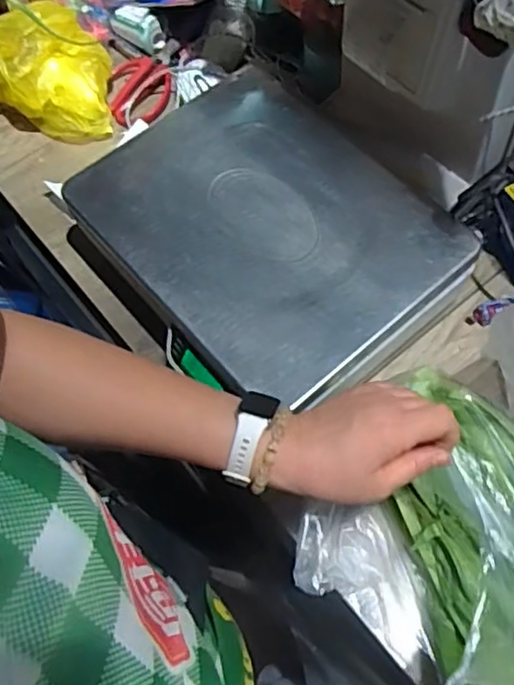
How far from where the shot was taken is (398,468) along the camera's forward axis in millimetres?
438

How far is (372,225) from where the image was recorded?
0.604 m

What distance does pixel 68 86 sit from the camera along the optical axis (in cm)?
78.8

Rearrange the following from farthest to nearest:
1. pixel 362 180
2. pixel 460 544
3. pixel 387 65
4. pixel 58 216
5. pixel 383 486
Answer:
pixel 58 216, pixel 362 180, pixel 387 65, pixel 460 544, pixel 383 486

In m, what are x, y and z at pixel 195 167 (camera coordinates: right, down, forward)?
(-0.061, -0.176, 0.652)

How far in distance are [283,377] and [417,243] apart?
7.11 inches

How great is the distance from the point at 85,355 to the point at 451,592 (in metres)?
0.331

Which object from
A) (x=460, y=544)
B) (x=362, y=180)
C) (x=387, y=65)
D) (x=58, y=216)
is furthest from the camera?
(x=58, y=216)

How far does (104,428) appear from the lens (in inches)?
17.43

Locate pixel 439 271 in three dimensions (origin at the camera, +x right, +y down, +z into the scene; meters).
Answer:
(0.164, -0.064, 0.560)

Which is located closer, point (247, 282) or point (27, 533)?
point (27, 533)

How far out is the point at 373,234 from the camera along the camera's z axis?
597 millimetres

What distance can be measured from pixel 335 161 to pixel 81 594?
49.9 centimetres

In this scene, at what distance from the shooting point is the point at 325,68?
0.762 m

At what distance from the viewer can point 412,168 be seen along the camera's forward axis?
699 mm

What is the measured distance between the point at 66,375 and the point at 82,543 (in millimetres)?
164

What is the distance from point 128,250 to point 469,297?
0.349 m

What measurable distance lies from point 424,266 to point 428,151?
17.6 cm

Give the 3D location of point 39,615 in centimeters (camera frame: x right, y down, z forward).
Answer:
(-8.3, 10.6, 25.7)

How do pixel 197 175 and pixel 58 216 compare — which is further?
pixel 58 216

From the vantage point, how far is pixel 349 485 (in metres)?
0.429

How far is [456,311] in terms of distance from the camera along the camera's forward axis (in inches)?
25.43

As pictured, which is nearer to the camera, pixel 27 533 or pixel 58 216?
pixel 27 533
